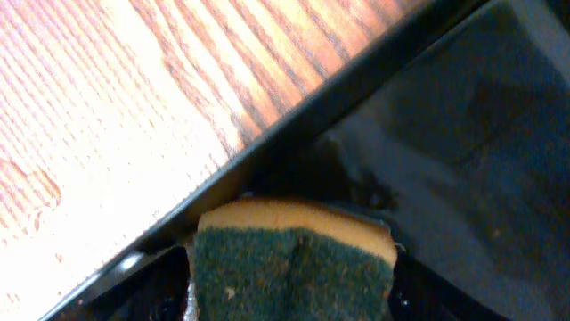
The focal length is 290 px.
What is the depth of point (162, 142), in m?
0.104
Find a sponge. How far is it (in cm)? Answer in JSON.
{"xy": [294, 262], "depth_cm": 7.3}
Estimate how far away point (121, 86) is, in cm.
10.4
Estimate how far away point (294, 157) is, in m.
0.100
